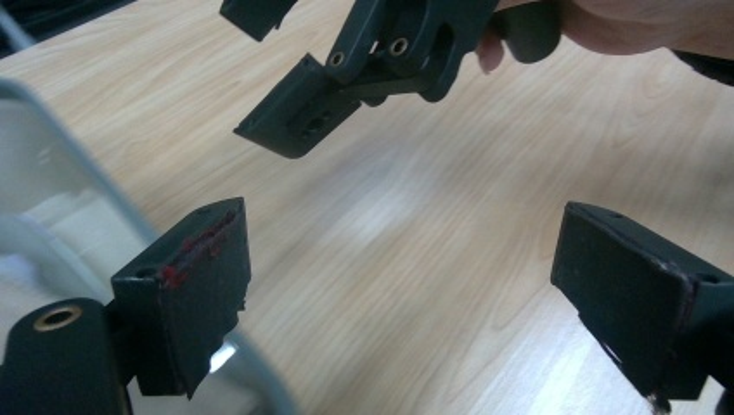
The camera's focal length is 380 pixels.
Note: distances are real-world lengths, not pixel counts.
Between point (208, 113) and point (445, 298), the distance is 24 centimetres.
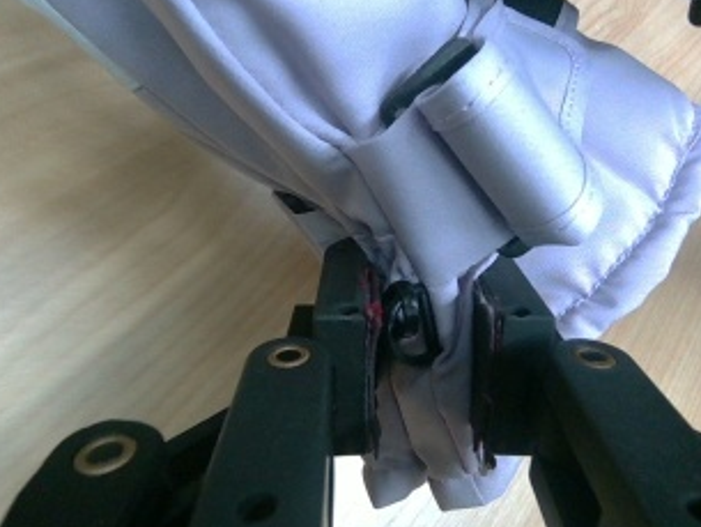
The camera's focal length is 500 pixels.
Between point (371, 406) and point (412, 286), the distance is 2 centimetres.
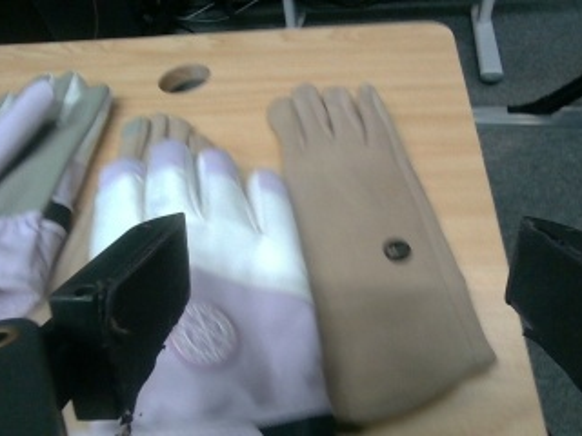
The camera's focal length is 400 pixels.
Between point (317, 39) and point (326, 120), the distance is 15 centimetres.
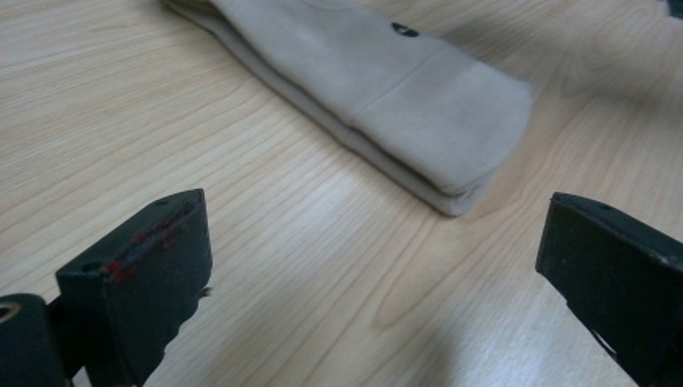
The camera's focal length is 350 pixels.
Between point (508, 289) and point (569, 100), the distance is 14 centimetres.
